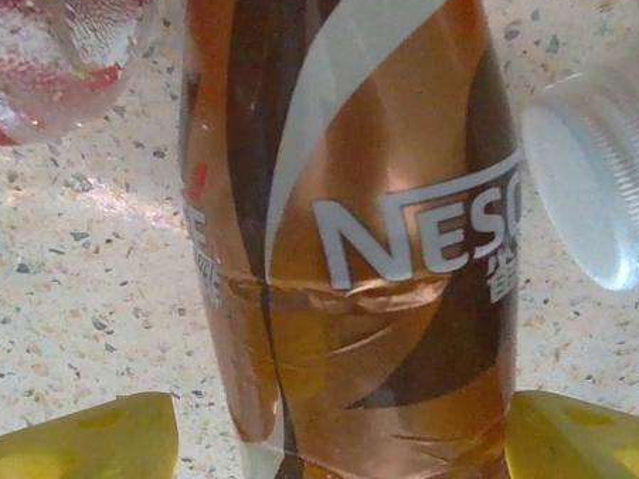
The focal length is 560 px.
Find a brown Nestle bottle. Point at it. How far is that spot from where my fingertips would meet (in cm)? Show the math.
Where the fingertips would meet: at (340, 418), depth ≈ 9.3 cm
Brown Nestle bottle: at (350, 160), depth ≈ 6.8 cm
Forward = object depth - fingertip depth = 6.8 - 9.3 = -2.5 cm
Right of the fingertips ≈ 0.1 cm
Down from the fingertips ≈ -4.1 cm
Straight-line distance = √(forward² + right² + down²) = √((-2.5)² + 0.1² + (-4.1)²) = 4.8 cm
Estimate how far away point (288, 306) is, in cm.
7.4
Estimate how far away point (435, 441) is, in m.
0.081
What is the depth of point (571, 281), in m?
0.142
